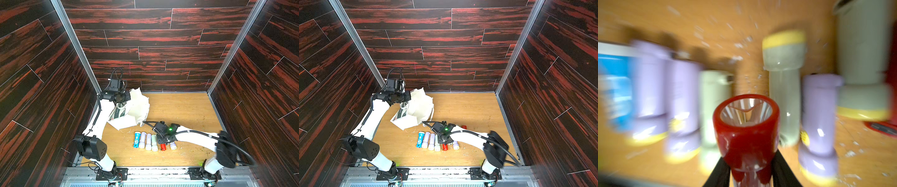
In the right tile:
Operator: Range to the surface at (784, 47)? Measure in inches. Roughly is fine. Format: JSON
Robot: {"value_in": 4}
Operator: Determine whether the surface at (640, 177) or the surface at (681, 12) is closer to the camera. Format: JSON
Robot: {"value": "surface at (681, 12)"}
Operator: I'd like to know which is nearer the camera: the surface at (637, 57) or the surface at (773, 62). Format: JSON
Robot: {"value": "surface at (773, 62)"}
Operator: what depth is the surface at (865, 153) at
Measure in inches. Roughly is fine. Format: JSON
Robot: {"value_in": 6}
